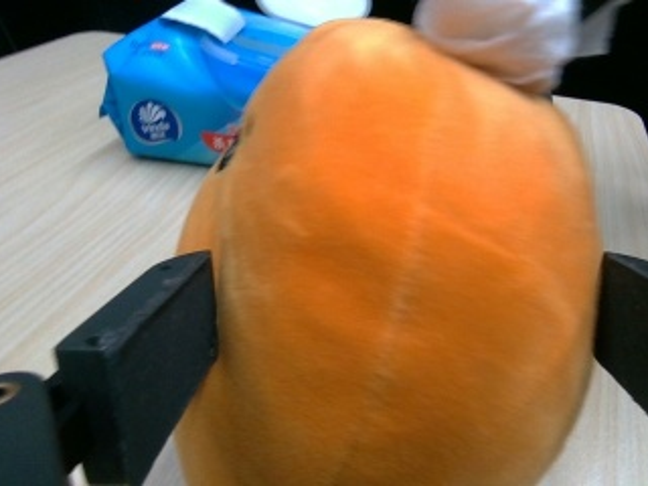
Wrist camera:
### What's the depth to pixel x=434, y=369?
A: 127 mm
B: 40 mm
C: 71 mm
D: 22 mm
C

### What's the depth to pixel x=308, y=248?
A: 118 mm
B: 74 mm
B

### What's the depth to pixel x=205, y=292?
A: 40 mm
B: 86 mm
B

### What's the depth to pixel x=458, y=63?
A: 51 mm
B: 171 mm
C: 93 mm
D: 28 mm
C

### What's the depth to pixel x=169, y=102?
A: 163 mm
B: 443 mm
C: 269 mm
C

### What's the depth to pixel x=511, y=367?
A: 72 mm
B: 327 mm
C: 154 mm
A

### How far away from the viewer does pixel x=353, y=361 sit?
A: 35 mm
B: 72 mm
C: 148 mm
B

### How much distance lies between pixel x=169, y=102 and pixel x=434, y=369, point to point?
A: 491 mm
B: 126 mm
C: 971 mm
D: 249 mm
D

